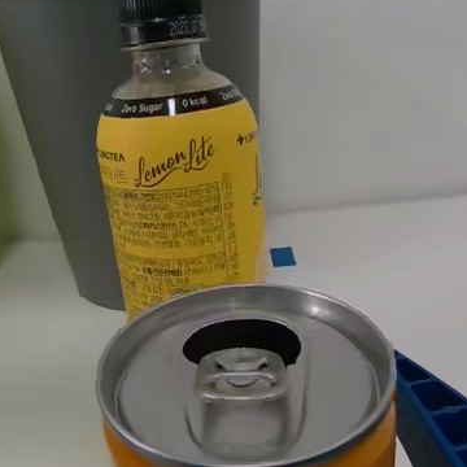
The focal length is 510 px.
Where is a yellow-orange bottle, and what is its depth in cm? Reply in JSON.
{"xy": [179, 160], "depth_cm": 17.4}
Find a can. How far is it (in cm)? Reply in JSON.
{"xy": [244, 457], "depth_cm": 7.0}
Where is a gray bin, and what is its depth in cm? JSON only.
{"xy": [60, 53], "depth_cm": 30.7}
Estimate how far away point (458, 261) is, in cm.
39.2
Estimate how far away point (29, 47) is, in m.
0.32
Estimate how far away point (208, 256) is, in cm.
18.6
